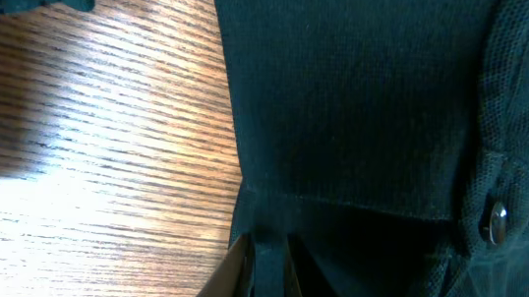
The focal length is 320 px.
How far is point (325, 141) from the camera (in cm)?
8.3
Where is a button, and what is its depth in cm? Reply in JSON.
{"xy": [498, 227], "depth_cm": 7.7}
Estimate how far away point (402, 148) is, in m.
0.08
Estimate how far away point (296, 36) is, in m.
0.07
